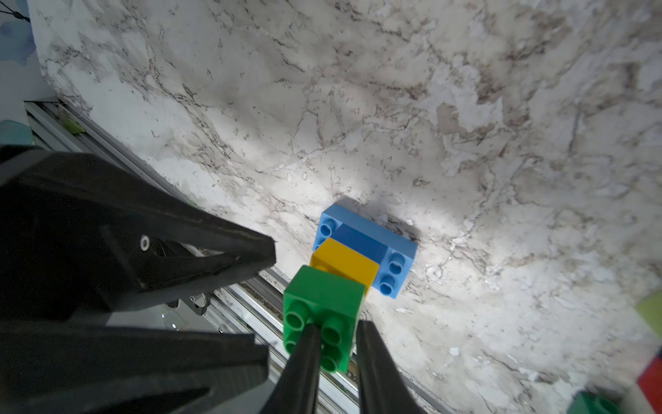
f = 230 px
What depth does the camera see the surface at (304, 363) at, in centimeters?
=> Roughly 7.0 cm.
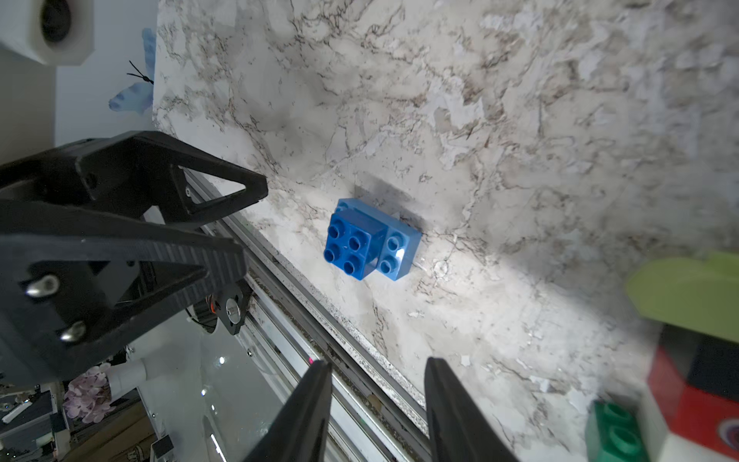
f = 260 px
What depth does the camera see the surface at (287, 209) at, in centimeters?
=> Roughly 25.9 cm.
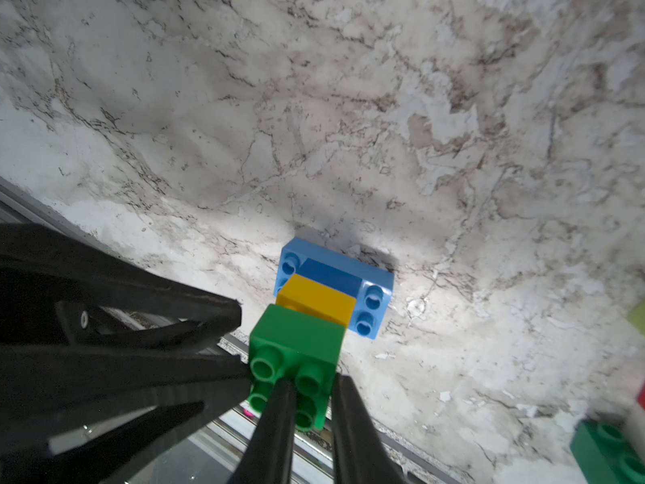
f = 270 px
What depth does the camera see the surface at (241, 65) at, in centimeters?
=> Roughly 14.8 cm.
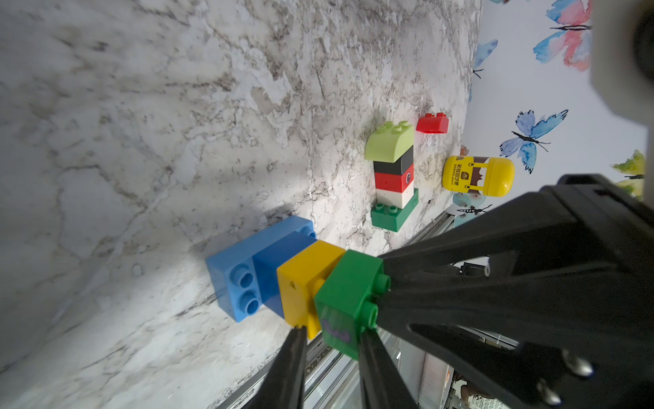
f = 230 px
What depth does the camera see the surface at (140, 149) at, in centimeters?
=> Roughly 9.3 cm.
